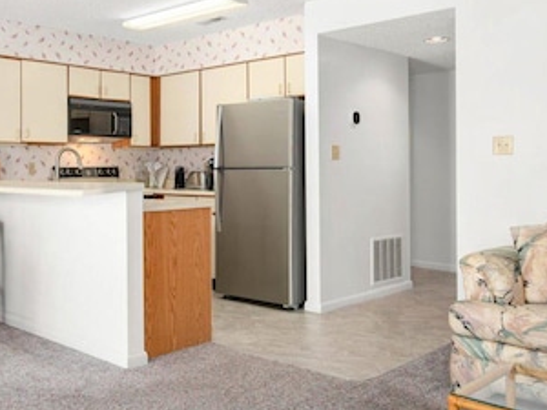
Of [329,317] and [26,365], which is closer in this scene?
[26,365]

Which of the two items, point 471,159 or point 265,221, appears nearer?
point 471,159

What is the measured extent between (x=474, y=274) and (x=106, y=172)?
13.4 feet

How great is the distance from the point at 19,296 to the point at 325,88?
2.71 metres

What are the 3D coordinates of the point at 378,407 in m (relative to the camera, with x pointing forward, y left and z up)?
(2.98, -0.46, -0.90)

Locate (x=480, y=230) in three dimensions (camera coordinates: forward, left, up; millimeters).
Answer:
(4036, -1235, -148)

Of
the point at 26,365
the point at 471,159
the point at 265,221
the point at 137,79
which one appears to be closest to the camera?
the point at 26,365

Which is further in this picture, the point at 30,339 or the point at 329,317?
the point at 329,317

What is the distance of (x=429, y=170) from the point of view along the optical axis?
7.07m

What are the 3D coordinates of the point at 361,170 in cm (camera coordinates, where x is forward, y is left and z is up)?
(538, -72, 29)

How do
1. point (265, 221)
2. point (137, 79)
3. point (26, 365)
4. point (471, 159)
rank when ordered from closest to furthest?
point (26, 365)
point (471, 159)
point (265, 221)
point (137, 79)

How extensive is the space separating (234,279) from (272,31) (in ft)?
7.07

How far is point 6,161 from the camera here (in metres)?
5.50

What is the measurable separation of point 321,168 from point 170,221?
1591 mm

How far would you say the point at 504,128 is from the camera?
3.95 meters

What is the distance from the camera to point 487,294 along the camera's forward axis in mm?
3242

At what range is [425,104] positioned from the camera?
7.04 meters

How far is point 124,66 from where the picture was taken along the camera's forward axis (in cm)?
623

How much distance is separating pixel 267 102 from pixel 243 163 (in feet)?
1.73

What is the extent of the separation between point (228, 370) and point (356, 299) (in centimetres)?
209

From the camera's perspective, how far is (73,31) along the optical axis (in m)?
5.68

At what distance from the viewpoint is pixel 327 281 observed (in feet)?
16.4

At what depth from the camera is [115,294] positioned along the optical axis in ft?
11.3
